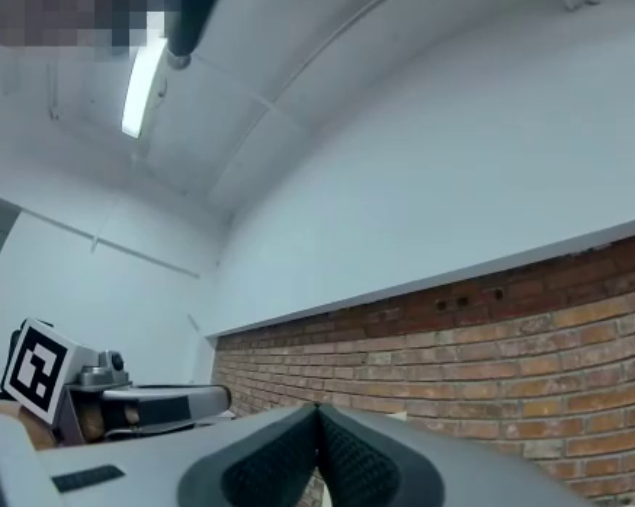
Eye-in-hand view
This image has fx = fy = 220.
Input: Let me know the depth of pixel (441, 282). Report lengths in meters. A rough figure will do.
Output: 0.67 meters.
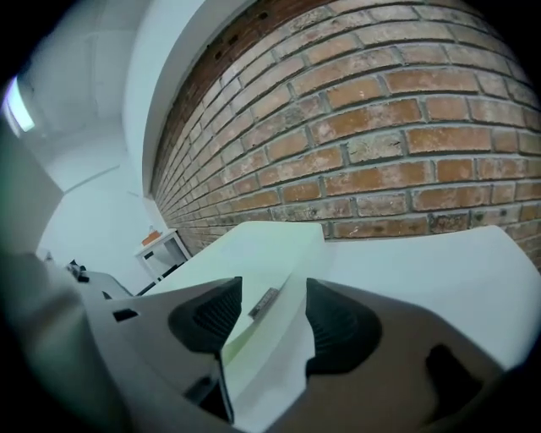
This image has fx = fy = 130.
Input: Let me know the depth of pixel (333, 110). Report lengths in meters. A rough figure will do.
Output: 0.20 meters.
